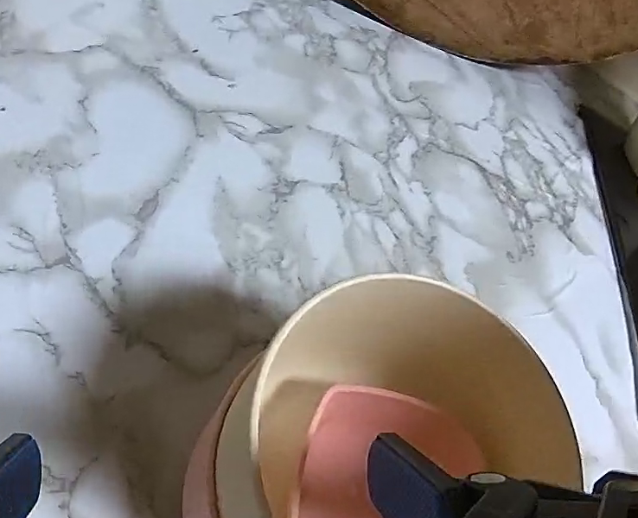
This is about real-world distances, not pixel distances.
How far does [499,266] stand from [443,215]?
0.044 metres

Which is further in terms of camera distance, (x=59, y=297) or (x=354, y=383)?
(x=59, y=297)

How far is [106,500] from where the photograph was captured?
0.207m

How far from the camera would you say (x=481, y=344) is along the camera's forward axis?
20.2cm

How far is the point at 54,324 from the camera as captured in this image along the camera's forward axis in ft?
0.766

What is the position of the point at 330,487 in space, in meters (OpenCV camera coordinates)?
(0.005, 0.064, 0.175)

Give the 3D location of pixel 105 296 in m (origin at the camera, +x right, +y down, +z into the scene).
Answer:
(-0.086, 0.015, 0.249)

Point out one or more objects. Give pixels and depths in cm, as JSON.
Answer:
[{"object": "cream bowl", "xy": [437, 337], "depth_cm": 20.3}]

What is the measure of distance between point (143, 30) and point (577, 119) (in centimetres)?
37.5

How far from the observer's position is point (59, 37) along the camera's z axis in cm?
31.7

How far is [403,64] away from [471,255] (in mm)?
159

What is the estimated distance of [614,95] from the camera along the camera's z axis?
1.973 feet

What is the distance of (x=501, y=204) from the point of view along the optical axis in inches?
15.95

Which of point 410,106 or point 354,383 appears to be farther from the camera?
point 410,106

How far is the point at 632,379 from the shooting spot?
37.8cm

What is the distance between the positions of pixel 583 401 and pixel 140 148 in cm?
27.8

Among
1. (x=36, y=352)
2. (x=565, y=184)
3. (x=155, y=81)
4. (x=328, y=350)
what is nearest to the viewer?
(x=328, y=350)

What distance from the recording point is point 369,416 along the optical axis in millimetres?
191
